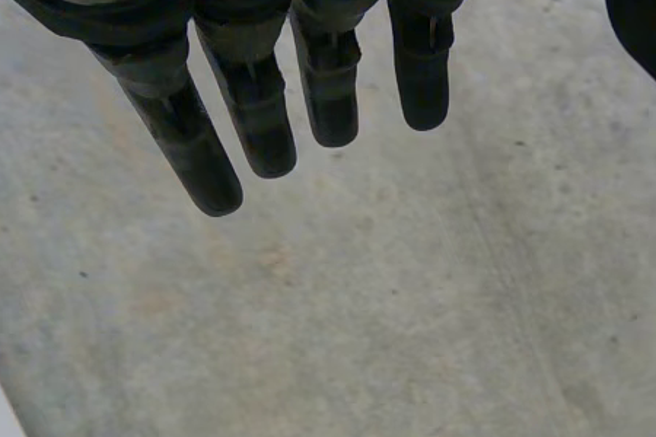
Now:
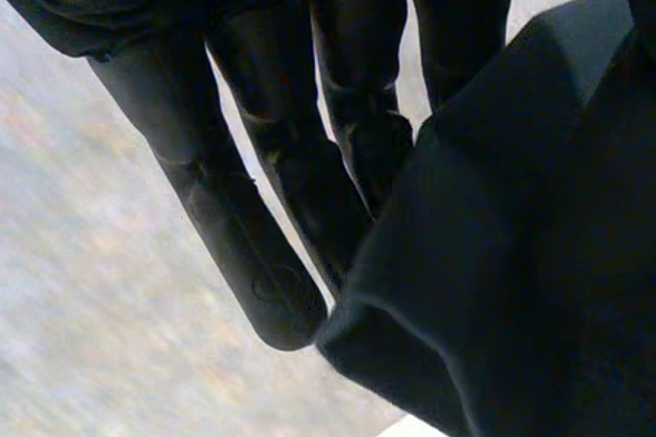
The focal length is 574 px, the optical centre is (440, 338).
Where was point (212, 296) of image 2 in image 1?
[324, 403]
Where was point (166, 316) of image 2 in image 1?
[285, 413]
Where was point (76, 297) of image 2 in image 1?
[221, 386]
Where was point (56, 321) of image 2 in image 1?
[201, 402]
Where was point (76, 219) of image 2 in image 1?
[237, 325]
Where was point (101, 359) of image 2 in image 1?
out of view
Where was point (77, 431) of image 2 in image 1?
out of view
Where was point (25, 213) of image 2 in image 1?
[202, 316]
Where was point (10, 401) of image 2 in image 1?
out of view
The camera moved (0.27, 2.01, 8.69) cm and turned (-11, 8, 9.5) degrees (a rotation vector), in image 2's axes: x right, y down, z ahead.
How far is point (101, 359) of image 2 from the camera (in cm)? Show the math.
Same point in image 1: out of view, so can't triangulate
Estimated depth ≈ 54.5 cm
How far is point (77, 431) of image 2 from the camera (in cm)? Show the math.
Same point in image 1: out of view, so can't triangulate
Estimated depth ≈ 55.0 cm
